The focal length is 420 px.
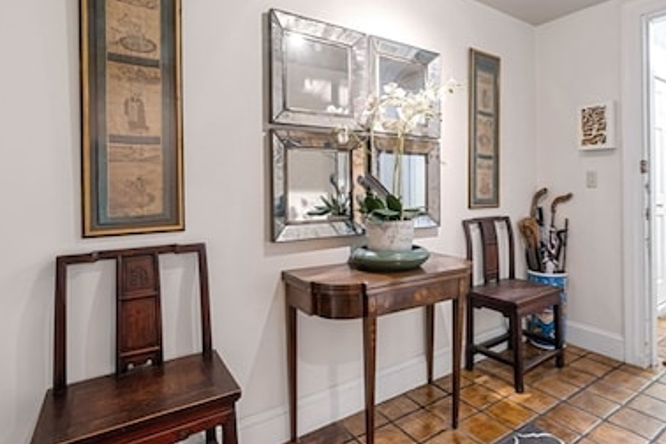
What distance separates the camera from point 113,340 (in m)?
1.69

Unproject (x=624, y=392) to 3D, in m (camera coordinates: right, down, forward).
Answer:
(1.67, 0.96, 2.25)

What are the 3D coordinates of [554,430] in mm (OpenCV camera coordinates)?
(1083, 997, 1972)

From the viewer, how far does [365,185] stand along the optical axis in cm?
207

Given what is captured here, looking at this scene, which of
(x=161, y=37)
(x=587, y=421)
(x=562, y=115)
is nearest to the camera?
(x=161, y=37)

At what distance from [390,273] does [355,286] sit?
258 mm

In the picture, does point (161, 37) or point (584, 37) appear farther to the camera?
point (584, 37)

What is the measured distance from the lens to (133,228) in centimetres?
167

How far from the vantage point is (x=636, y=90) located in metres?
2.37

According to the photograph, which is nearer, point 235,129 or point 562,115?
point 235,129

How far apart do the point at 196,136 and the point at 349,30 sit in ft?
3.04

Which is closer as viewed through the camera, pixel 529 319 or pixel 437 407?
pixel 437 407

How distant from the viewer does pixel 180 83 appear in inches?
66.5

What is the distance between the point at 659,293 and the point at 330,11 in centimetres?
361

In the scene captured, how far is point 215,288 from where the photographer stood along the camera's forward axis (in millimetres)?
1864

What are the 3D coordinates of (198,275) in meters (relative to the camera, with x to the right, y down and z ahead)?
(-0.53, 0.21, 1.82)

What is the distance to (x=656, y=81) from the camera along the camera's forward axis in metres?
3.20

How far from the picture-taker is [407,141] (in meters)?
2.32

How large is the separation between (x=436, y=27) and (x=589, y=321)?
229 centimetres

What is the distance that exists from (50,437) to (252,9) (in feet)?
5.47

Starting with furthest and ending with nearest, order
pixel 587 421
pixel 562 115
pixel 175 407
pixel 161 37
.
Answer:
1. pixel 562 115
2. pixel 587 421
3. pixel 161 37
4. pixel 175 407

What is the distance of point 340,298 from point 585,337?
7.07 ft

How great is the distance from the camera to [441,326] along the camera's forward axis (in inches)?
101
